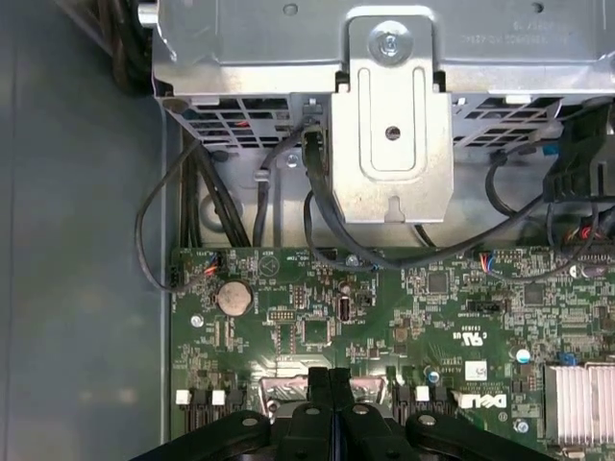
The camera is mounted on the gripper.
> quick q: the metal drive cage at column 389, row 116 farther from cam than the coin battery at column 234, row 297?
no
> Find which of the finned heatsink at column 580, row 404 and point column 477, row 104 lies farther from the camera. Answer in a sentence.
When the finned heatsink at column 580, row 404 and point column 477, row 104 are compared by camera distance, the farther is the finned heatsink at column 580, row 404.
> Which one is less deep in the scene, point column 560, row 332 or point column 336, row 24? Answer in a sentence.
Measured from the camera, the closer of point column 560, row 332 and point column 336, row 24 is point column 336, row 24.
> Tell me the distance from the viewpoint to point column 553, row 437. Answer in a sentence.
Point column 553, row 437 lies at roughly 220 millimetres from the camera.
